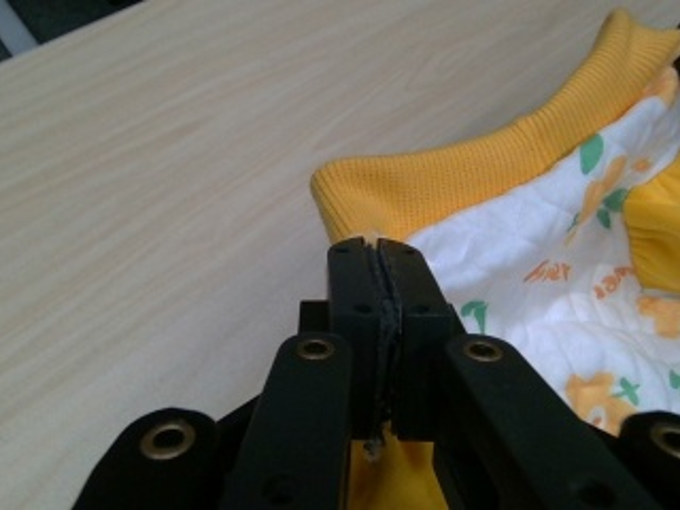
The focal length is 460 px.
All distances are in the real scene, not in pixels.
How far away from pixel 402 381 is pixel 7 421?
0.586ft

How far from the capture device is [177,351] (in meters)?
0.195

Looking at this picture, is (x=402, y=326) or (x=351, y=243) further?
(x=351, y=243)

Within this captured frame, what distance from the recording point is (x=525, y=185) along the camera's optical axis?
114mm

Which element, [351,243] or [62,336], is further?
[62,336]

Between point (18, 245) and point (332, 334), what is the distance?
0.678 feet

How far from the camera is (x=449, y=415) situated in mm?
72

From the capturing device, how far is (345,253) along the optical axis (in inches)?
3.73

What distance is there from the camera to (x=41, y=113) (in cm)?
25.3

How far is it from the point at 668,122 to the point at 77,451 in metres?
0.239

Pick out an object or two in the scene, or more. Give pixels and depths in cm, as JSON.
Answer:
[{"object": "yellow collar", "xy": [474, 177], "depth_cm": 11.0}]

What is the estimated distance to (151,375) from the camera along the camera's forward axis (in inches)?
7.45

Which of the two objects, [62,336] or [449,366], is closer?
[449,366]

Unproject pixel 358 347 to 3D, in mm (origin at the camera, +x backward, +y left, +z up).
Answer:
(-79, -3, -16)

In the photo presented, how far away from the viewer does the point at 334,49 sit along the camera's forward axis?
0.291 m

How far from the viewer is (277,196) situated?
235 mm

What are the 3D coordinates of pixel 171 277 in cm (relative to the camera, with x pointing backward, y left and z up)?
(-21.1, 7.8, -1.0)

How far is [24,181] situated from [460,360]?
24.7cm
